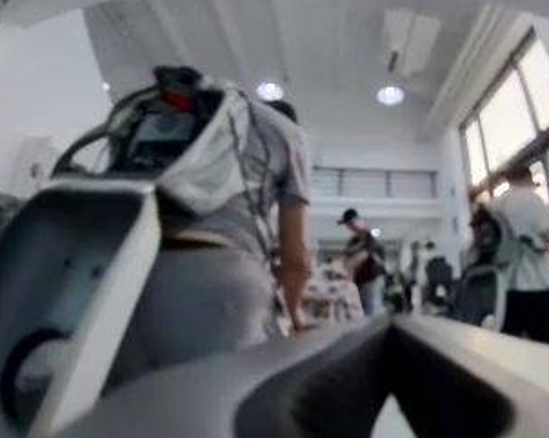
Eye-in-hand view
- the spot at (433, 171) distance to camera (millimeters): 5987
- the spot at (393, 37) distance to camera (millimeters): 3899
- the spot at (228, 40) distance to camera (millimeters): 5561
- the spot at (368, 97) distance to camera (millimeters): 6311
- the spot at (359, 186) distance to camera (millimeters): 6385
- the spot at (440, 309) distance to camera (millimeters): 3991
